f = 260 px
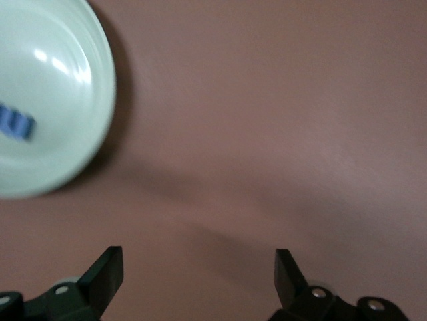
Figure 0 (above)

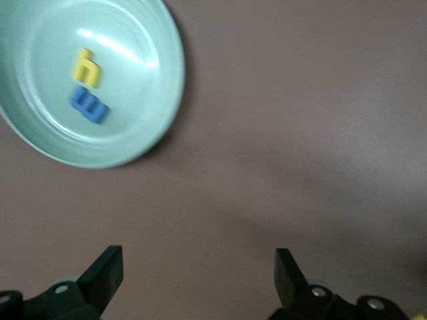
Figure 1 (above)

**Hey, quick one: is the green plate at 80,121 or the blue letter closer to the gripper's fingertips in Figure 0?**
The green plate.

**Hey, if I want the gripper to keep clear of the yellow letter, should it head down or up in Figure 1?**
Down.

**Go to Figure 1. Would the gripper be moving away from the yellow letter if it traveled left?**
Nope.

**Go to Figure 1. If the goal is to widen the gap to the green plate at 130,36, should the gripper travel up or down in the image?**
Down.

